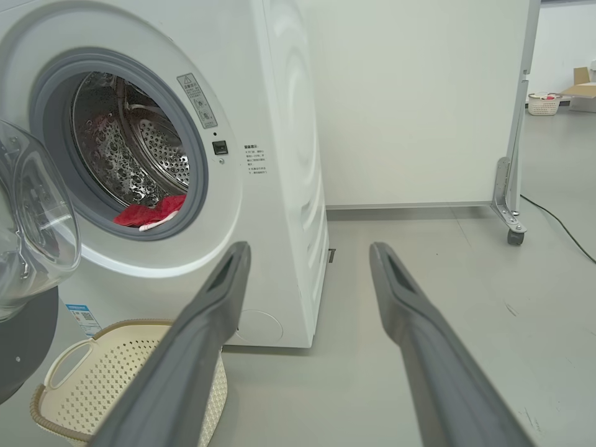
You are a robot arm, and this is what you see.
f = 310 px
camera to the point at (266, 315) distance pls
Use cm. A rough figure will do. Leave out the unit.
58

Give me the range from the camera to the point at (538, 79). Use cm. A rough figure will do. Leave out the unit.
235

Estimate depth: the point at (17, 208). Use cm. A rough figure will do. Leave out the unit.
35

Nearer to camera: the point at (99, 96), or the point at (557, 115)?
point at (99, 96)

I need the depth offset of the point at (535, 117) relative to the point at (397, 26), please. Use cm. A rough figure will do. Leave out the unit.
145

how far between the point at (397, 26) and the point at (99, 96)
Use cm. A rough figure will do. Leave out the unit.
72

Measure how far the point at (557, 115) and the point at (535, 117) are from each other. Use cm. A rough figure will do. Leave out the unit.
19

